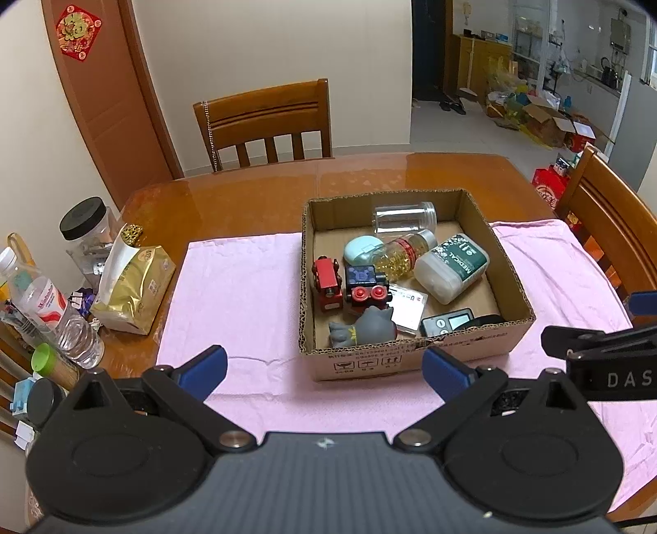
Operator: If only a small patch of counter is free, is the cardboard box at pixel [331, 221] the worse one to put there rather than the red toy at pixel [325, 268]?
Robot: Yes.
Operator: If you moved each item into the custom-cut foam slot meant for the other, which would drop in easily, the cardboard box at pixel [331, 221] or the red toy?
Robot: The red toy.
